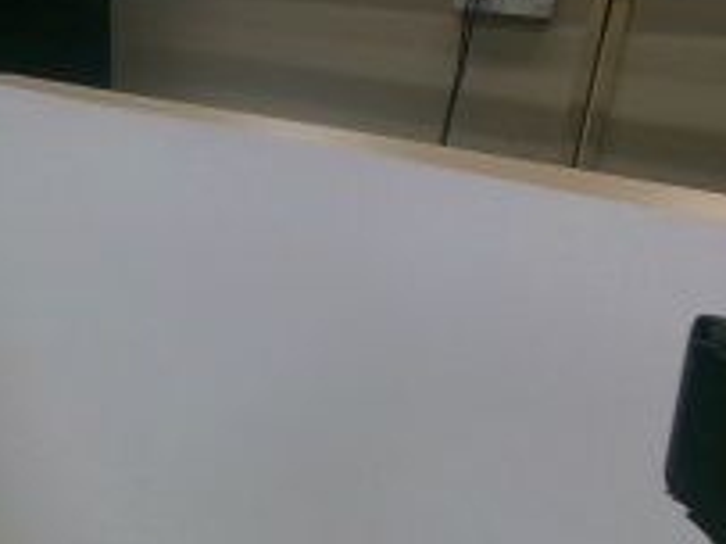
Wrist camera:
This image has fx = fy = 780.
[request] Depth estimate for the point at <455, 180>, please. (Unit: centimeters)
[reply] 44.9 centimetres
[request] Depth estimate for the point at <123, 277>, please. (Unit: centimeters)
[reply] 32.4 centimetres
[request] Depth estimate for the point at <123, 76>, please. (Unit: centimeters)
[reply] 181.6 centimetres
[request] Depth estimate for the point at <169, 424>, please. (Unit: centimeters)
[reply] 24.1 centimetres
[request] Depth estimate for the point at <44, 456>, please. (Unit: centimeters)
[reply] 22.2 centimetres
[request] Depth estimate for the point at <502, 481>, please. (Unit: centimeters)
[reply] 23.3 centimetres
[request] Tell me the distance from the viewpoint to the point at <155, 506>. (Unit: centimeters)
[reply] 20.9 centimetres
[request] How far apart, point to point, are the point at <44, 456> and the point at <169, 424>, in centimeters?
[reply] 4.0 centimetres
